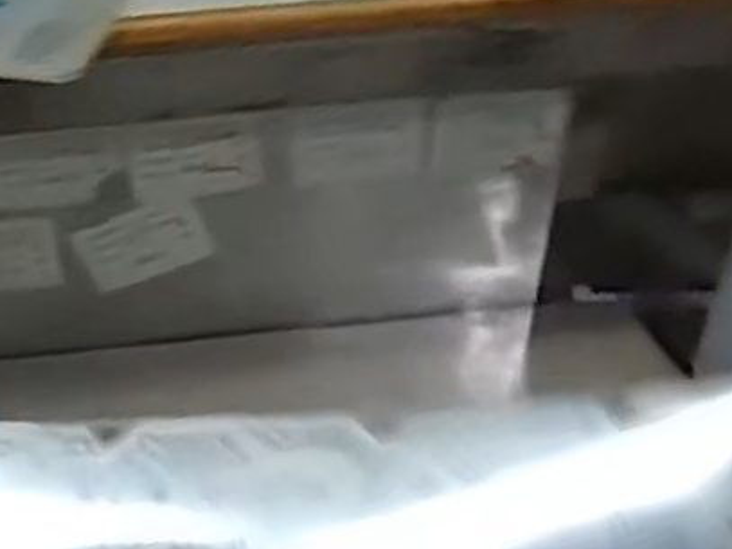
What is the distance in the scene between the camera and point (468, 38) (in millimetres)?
360

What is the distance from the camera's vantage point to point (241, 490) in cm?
38.8

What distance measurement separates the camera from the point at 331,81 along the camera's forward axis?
1.195 feet

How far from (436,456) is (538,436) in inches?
1.49

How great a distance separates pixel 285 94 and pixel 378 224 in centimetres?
17.1

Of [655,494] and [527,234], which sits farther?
[527,234]

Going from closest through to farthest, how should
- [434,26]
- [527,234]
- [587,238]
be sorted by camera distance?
[434,26], [527,234], [587,238]

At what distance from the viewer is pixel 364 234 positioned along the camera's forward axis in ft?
1.741

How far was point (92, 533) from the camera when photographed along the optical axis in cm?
37.8

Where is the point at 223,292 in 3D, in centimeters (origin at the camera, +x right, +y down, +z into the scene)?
(-7.0, 0.9, 53.3)

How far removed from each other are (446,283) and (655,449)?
183mm

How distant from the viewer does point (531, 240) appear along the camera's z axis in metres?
0.552

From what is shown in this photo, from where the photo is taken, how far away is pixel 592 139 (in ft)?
2.641

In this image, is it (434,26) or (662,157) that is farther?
(662,157)

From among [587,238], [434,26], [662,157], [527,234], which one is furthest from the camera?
[662,157]

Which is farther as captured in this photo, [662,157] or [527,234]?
[662,157]

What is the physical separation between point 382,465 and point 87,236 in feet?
0.624

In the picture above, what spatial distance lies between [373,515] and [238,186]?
182 millimetres

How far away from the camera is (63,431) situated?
0.399 m

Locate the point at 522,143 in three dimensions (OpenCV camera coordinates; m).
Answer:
(0.071, -0.060, 0.522)

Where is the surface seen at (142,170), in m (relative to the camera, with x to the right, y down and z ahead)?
(-0.100, -0.046, 0.486)

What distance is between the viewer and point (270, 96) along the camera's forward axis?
36.3cm

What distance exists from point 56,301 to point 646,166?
0.461 m
